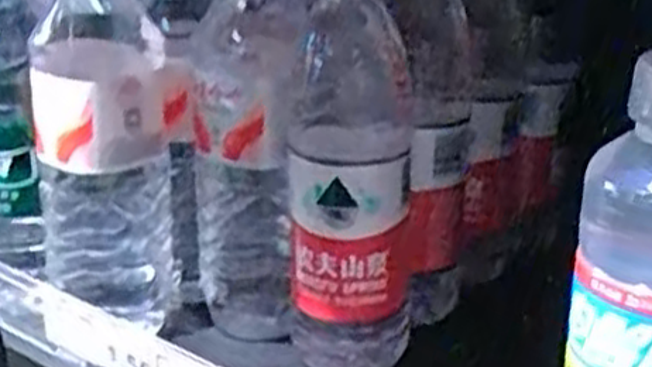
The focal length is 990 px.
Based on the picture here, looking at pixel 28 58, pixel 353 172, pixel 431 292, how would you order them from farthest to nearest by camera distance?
pixel 431 292, pixel 28 58, pixel 353 172

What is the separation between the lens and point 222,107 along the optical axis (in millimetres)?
520

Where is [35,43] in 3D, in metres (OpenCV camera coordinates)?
(-0.154, -0.074, 0.524)

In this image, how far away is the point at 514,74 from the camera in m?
0.648

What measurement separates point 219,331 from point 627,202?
1.003 ft

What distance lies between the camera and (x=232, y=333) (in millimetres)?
577

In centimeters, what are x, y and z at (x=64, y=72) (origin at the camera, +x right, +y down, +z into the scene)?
(-13.7, -5.8, 51.7)

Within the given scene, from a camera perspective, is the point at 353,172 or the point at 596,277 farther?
the point at 353,172

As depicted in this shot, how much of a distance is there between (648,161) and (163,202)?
316 millimetres

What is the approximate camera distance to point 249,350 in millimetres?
569

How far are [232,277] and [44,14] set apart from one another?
17.7cm

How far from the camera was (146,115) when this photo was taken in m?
0.514

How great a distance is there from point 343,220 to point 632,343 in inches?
7.59

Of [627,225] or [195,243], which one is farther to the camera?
[195,243]

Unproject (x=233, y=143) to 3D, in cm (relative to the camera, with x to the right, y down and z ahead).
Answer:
(-5.0, -2.2, 53.6)

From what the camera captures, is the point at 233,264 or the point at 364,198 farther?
the point at 233,264

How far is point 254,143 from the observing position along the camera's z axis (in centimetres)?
52.6

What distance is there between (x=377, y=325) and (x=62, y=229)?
0.177 metres

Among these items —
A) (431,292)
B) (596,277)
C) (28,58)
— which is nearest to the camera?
(596,277)

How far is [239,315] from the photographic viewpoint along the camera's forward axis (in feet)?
1.877

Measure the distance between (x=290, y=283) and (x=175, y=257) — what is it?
75mm

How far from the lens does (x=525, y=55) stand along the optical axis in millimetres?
623

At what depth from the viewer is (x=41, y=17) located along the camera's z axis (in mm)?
524
